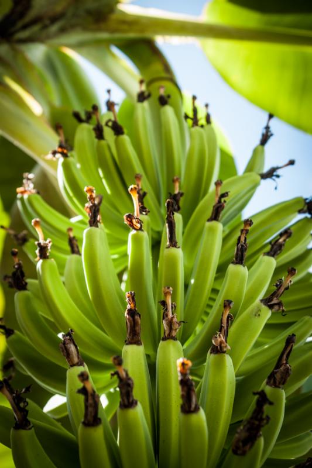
Not the length, the width: how wide is the banana stem at (252, 426)?
Answer: Just about 1.5 centimeters.
bigger one? the green banana at (141, 273) vs the banana stem at (252, 426)
Answer: The green banana wins.
From where the camera stands, is the banana stem at (252, 426) or the green banana at (141, 273) closer?
Answer: The banana stem is closer to the camera.
